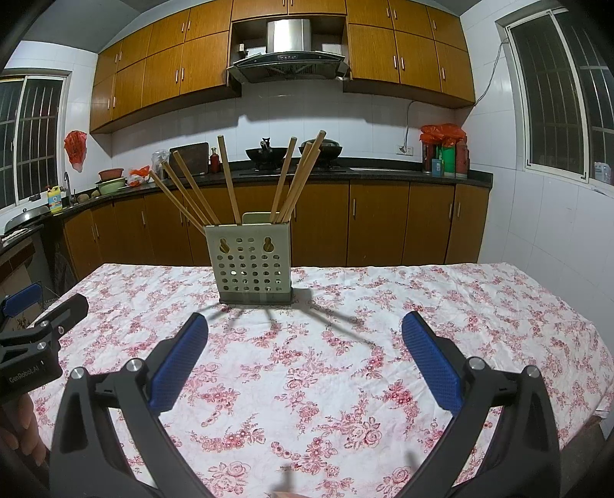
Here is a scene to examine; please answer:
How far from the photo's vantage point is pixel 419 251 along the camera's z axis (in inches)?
63.94

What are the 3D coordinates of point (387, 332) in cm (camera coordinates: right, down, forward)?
(12.0, 12.4, 32.3)

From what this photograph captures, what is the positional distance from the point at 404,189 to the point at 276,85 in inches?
55.19

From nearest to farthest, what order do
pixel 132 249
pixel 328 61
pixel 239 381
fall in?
pixel 239 381, pixel 328 61, pixel 132 249

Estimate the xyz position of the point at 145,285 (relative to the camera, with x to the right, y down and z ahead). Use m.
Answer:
(-0.357, 0.081, 0.431)

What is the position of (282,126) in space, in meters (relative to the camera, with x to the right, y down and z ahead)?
(-0.212, -1.061, 1.833)

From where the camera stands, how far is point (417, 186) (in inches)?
57.01

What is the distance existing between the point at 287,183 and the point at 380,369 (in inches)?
53.30

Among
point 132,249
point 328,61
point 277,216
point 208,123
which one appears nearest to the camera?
point 277,216

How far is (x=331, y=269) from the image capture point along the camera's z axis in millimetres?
514

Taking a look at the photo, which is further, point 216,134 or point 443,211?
point 216,134

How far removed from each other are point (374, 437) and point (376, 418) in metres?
0.024

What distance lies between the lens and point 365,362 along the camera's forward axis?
0.879ft

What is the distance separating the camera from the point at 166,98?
1.370 metres

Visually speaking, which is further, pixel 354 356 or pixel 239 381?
pixel 354 356

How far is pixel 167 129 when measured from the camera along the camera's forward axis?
1.798 meters

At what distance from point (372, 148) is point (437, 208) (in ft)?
2.613

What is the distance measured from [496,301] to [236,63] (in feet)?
6.296

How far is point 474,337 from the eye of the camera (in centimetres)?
27.9

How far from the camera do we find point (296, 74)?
153.7 centimetres

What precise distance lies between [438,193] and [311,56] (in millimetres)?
1326

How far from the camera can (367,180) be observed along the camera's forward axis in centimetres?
144.8

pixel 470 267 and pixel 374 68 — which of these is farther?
pixel 374 68
